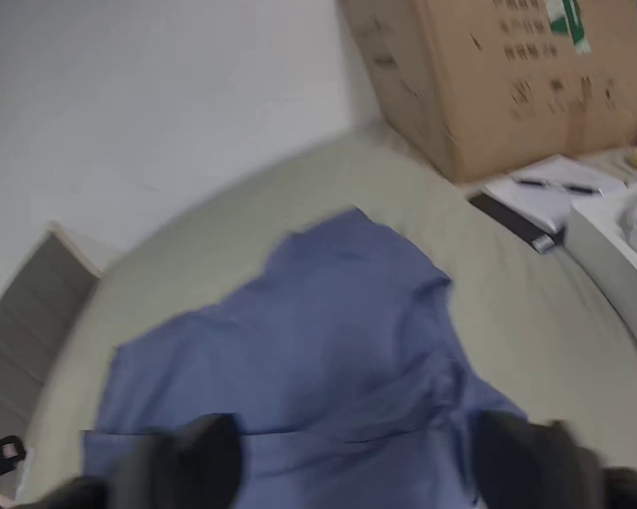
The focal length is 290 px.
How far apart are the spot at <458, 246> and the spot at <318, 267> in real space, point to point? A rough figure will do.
Approximately 20 cm
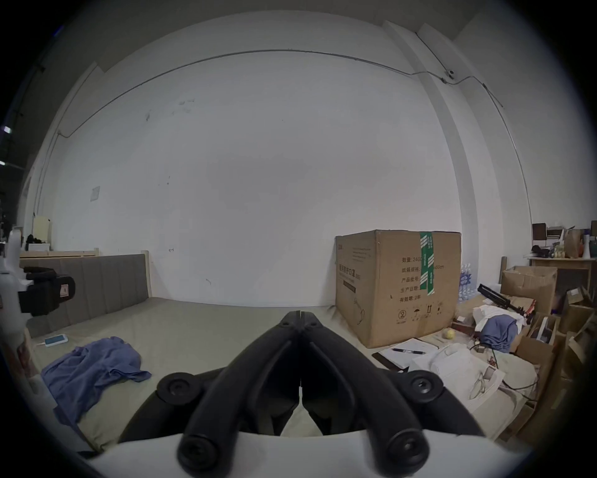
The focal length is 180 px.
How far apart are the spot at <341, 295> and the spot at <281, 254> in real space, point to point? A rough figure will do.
Approximately 49 cm
